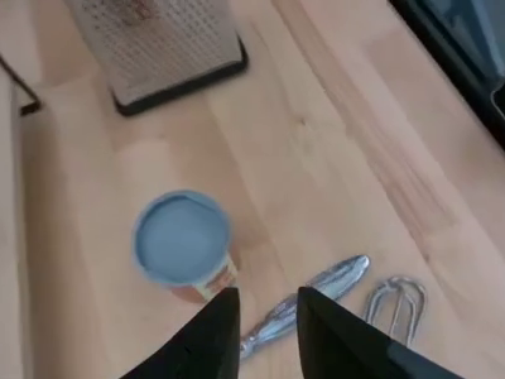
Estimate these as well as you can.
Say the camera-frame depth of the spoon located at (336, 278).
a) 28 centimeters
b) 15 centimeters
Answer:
a)
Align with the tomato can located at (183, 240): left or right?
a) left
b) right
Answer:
a)
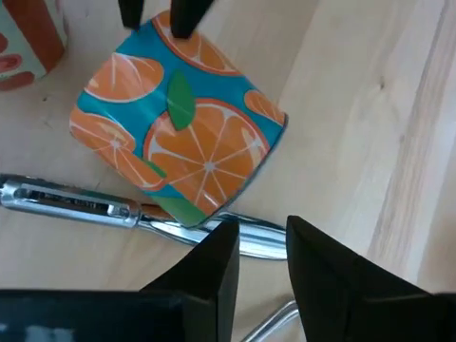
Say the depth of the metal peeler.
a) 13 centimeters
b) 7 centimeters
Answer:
a)
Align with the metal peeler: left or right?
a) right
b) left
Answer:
b)
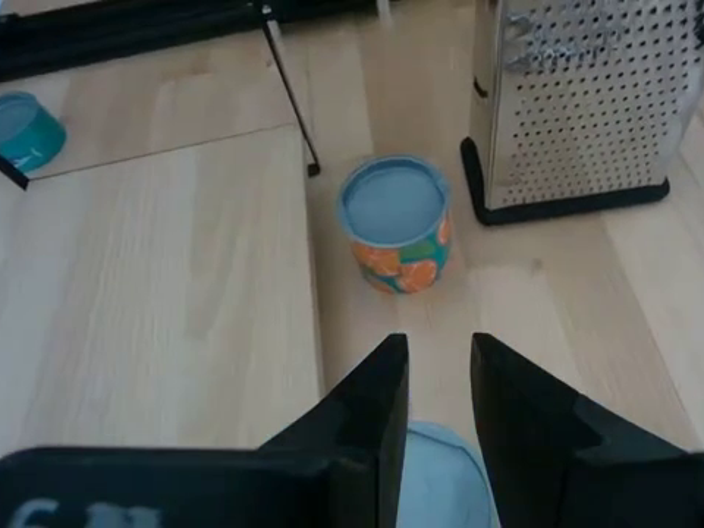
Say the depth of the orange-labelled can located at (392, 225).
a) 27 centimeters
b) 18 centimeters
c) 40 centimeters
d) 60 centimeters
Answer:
a)
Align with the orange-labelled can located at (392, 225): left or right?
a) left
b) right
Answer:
a)
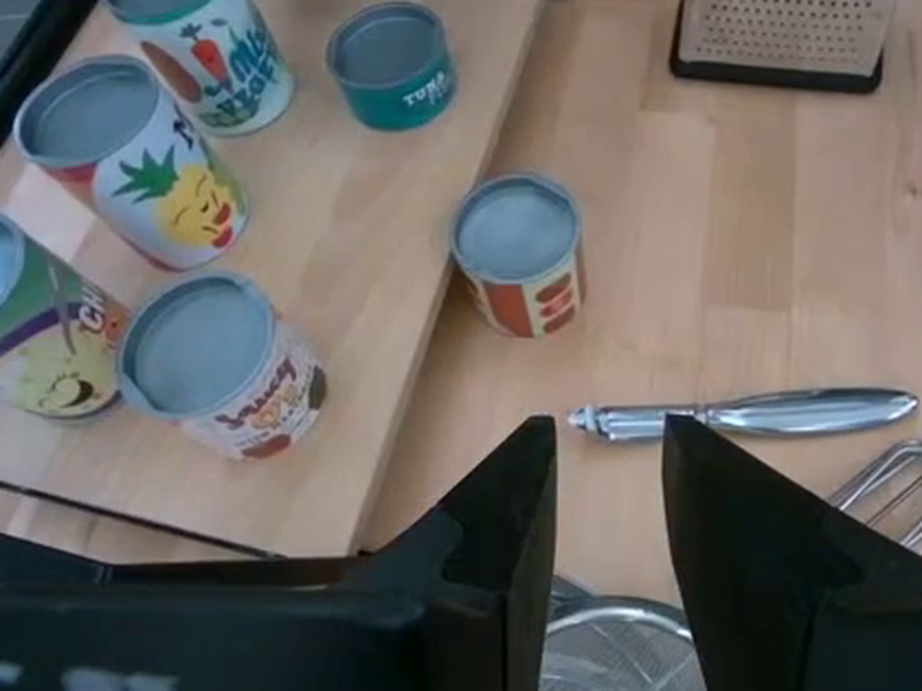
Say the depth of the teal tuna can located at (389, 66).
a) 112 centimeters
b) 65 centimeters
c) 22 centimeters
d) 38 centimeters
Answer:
d)
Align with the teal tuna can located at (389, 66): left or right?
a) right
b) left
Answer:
b)
